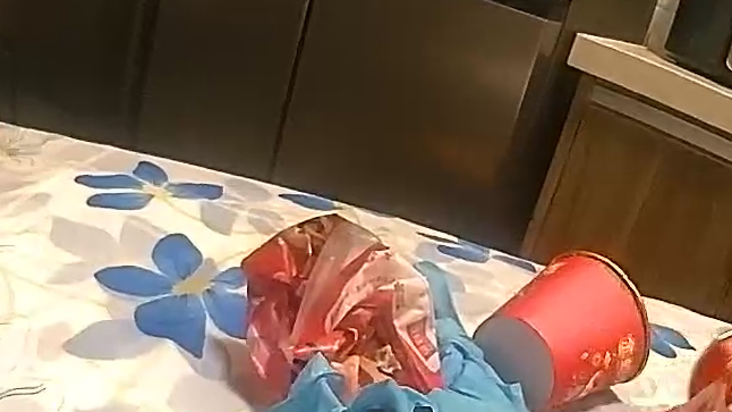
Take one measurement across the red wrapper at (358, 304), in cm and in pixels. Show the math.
Real size ≈ 7.5 cm
Edges: (249, 312), (430, 299)
Size in the image = √((430 - 249)² + (312 - 299)²) = 181 px
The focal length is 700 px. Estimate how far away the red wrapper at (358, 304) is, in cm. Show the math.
Depth = focal length × real size / size in the image = 700 × 7.5 / 181 = 29.0 cm
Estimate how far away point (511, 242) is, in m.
1.06
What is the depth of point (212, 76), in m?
1.11
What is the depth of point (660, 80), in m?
0.89
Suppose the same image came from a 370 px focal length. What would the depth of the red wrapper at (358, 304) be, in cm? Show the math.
Depth = focal length × real size / size in the image = 370 × 7.5 / 181 = 15.3 cm
